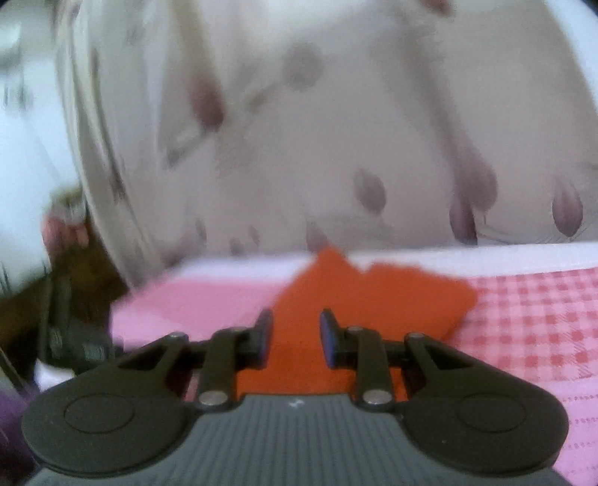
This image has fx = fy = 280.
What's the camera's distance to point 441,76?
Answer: 0.250 meters
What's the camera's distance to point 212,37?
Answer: 0.424 meters
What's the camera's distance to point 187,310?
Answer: 0.482 meters
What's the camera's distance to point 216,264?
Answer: 0.719 meters
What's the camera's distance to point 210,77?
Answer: 0.449 meters
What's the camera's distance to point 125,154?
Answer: 0.723 meters
